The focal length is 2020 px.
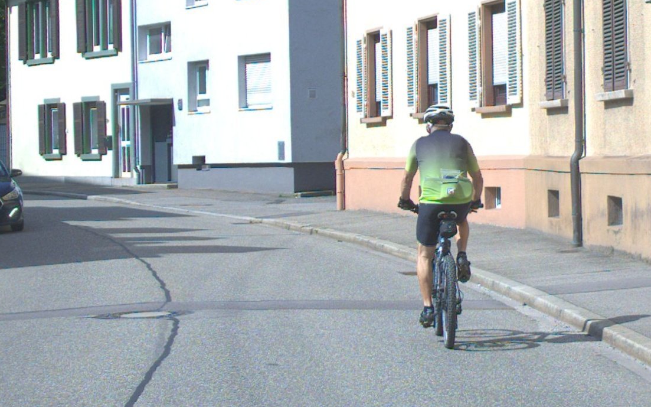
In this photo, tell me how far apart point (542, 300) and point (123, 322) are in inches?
158

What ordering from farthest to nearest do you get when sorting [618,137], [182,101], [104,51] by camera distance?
[104,51], [182,101], [618,137]

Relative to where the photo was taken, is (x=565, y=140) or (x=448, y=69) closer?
(x=565, y=140)

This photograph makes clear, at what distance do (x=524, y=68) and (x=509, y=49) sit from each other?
1.32m

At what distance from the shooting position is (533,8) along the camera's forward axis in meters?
28.3

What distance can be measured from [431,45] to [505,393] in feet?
71.4

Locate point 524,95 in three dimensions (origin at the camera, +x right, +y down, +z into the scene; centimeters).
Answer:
(283, -153, 2870)

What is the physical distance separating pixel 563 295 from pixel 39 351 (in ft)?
18.1

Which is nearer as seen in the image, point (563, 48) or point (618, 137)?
point (618, 137)

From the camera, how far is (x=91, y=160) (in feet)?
202

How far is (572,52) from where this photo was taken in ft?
84.9

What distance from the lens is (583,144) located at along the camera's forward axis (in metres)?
25.6

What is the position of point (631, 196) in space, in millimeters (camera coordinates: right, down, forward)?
(3429, -77, 22532)

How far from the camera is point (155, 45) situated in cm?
5717

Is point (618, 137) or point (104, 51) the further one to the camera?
point (104, 51)

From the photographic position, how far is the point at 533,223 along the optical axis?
28.5 meters

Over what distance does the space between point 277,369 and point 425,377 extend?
1.09 meters

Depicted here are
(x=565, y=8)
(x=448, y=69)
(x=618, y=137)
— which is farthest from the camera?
(x=448, y=69)

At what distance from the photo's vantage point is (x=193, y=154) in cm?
5518

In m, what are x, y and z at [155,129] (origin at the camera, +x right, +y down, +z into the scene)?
(-4.80, -2.08, 57.24)

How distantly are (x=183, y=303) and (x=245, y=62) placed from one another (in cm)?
3377

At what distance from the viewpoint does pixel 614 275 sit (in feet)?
65.9

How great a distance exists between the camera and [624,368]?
1359cm
